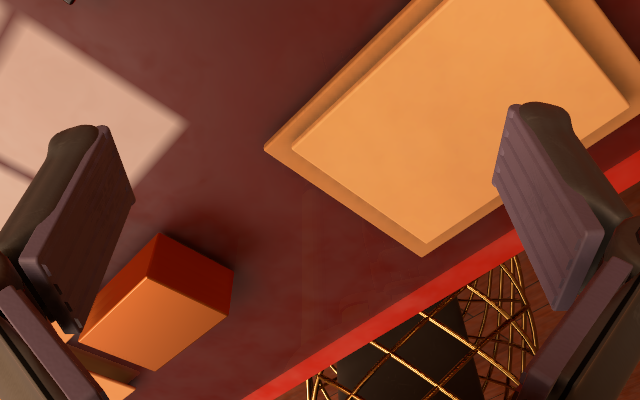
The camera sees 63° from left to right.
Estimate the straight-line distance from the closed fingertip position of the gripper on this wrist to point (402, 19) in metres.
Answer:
0.216

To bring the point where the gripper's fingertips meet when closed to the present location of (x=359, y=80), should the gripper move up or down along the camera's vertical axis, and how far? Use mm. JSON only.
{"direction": "up", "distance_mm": 66}

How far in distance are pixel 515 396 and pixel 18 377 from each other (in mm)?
78

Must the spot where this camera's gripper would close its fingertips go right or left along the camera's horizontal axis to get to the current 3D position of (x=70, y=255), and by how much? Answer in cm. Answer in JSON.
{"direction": "left", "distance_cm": 4.8}

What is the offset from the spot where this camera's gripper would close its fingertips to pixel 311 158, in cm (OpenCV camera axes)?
(-0.4, -1.7, 24.2)

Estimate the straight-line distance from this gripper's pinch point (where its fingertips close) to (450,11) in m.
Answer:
0.214

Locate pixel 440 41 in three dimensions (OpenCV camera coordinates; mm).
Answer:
(73, -97, 321)

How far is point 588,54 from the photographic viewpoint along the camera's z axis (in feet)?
1.081

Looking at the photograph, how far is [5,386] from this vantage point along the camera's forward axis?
85mm

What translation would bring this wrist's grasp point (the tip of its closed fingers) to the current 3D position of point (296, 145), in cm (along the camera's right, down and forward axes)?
(-1.4, -2.6, 23.5)

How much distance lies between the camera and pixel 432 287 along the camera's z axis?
1.710 feet

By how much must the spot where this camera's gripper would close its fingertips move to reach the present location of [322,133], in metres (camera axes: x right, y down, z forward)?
(0.004, -0.034, 0.228)

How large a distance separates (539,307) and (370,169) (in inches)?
62.05

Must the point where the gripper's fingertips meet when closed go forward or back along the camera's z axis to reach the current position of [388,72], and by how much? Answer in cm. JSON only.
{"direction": "forward", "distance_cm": 19.8}

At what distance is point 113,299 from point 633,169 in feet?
1.457

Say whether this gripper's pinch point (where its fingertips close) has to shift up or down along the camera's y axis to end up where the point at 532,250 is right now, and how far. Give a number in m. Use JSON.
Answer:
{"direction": "down", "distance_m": 0.024}

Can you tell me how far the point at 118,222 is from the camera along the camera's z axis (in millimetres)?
130

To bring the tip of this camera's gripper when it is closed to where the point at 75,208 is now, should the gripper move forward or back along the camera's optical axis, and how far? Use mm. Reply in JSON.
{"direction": "back", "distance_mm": 27}

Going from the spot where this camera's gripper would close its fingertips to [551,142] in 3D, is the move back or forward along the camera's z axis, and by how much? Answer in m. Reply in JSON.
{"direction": "back", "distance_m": 0.023}

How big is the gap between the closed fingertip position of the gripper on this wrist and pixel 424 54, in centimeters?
21.7
